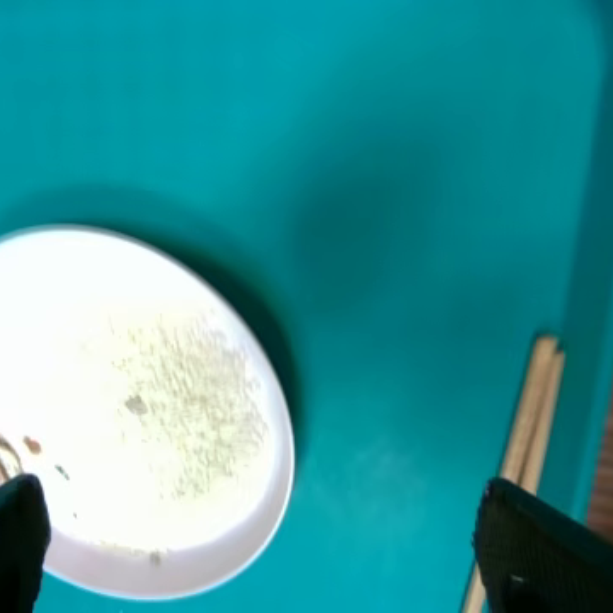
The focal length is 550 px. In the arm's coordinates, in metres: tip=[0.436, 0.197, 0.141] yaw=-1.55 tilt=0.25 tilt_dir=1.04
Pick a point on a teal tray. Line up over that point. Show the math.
Teal tray: pixel (375, 154)
Spot straight below the gripper: (334, 286)
Gap right in the image: about 0.013 m
Gap up in the image: about 0.054 m
Image right, in the arm's axes = (cos(yaw), sin(yaw)) = (cos(-1.55), sin(-1.55)) = (0.021, -1.000)
Image up, in the arm's axes = (-sin(yaw), cos(yaw)) = (1.000, 0.021)
Move = gap right * image right + gap up * image up = 0.013 * (0.021, -1.000) + 0.054 * (1.000, 0.021) = (0.054, -0.012) m
Target = tip + move = (0.436, 0.197) + (0.054, -0.012) = (0.490, 0.185) m
Length of the move = sqrt(0.054^2 + (-0.012)^2) = 0.055 m
Lined up before the move (within 0.02 m)? 0.055 >= 0.02, so no
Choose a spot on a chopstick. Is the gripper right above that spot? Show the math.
Chopstick: pixel (527, 448)
Spot straight below the gripper: (334, 286)
Gap right in the image: about 0.082 m
Gap up in the image: about -0.063 m
Image right, in the arm's axes = (cos(yaw), sin(yaw)) = (cos(-1.55), sin(-1.55)) = (0.021, -1.000)
Image up, in the arm's axes = (-sin(yaw), cos(yaw)) = (1.000, 0.021)
Move = gap right * image right + gap up * image up = 0.082 * (0.021, -1.000) + (-0.063) * (1.000, 0.021) = (-0.061, -0.083) m
Target = tip + move = (0.436, 0.197) + (-0.061, -0.083) = (0.375, 0.114) m
Length of the move = sqrt((-0.061)^2 + (-0.083)^2) = 0.103 m
Lined up (within 0.02 m)? 0.103 >= 0.02, so no
